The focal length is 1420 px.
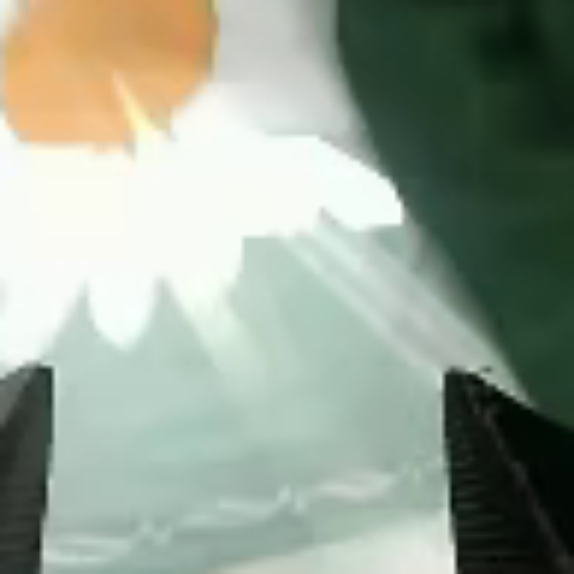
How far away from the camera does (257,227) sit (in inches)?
10.81

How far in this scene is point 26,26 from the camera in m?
0.22

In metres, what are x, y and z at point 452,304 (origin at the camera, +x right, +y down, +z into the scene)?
(0.037, 0.004, 0.322)

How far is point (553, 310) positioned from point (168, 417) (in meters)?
0.11

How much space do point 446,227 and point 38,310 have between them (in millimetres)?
95

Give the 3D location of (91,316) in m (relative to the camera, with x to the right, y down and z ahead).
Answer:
(-0.036, 0.005, 0.263)

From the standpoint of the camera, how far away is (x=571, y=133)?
314 mm

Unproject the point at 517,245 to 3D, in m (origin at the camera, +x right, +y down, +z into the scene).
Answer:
(0.052, -0.009, 0.324)

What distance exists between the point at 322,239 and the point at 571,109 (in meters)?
0.07

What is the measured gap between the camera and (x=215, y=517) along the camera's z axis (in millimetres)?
319

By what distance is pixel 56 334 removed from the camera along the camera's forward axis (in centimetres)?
26.1

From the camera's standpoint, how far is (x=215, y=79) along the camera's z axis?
0.25 m

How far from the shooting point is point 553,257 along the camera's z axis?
33.4 centimetres

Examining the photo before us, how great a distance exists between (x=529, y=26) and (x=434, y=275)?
5.9 cm

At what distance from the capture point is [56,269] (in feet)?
0.83

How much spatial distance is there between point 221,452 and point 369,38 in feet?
0.32

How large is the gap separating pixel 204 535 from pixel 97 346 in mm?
70

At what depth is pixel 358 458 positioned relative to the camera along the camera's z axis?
335 millimetres
